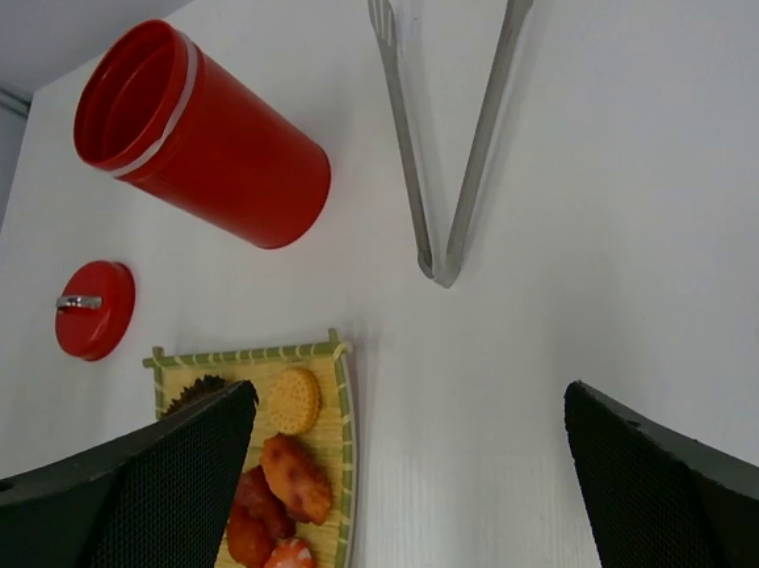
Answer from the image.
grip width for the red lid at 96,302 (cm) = 7.5
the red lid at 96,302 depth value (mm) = 514
